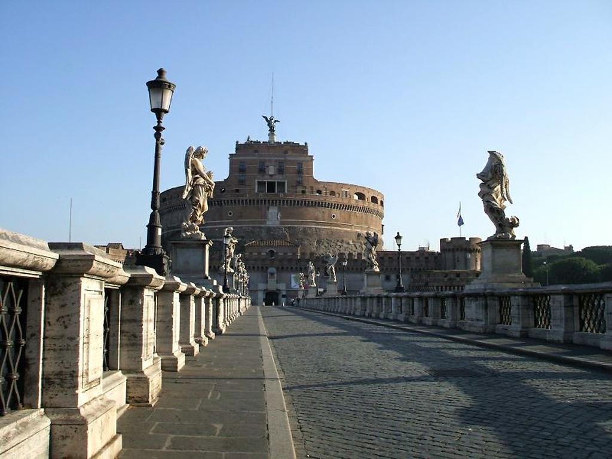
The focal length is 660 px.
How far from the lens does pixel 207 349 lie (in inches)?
478

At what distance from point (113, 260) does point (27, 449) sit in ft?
4.75

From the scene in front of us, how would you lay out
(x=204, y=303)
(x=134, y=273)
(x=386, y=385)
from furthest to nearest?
1. (x=204, y=303)
2. (x=386, y=385)
3. (x=134, y=273)

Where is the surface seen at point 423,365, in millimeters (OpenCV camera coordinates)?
(1782, 2063, 10039)

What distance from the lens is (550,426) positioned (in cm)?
555

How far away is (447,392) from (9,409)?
16.6 ft

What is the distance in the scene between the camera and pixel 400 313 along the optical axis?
83.6 ft

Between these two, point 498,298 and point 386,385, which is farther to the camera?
point 498,298

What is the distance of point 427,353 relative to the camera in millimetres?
11945

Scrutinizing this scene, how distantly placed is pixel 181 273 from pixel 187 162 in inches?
129

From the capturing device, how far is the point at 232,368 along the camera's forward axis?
9375 millimetres

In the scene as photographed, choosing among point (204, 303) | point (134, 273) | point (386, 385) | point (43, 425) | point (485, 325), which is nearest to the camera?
point (43, 425)

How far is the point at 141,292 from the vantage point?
5.97 meters

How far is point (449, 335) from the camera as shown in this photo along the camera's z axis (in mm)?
15398

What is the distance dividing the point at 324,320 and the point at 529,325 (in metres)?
14.7

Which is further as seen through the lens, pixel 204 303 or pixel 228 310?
pixel 228 310

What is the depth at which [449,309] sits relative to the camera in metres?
18.8

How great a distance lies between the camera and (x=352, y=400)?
6910 mm

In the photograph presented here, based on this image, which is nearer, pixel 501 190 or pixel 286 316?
pixel 501 190

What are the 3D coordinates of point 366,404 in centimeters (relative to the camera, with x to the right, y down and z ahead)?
(61, 177, 670)

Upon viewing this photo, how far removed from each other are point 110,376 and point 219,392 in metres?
2.05

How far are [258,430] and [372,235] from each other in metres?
33.7

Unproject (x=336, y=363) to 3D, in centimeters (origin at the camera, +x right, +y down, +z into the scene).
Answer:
(49, 213, 1050)
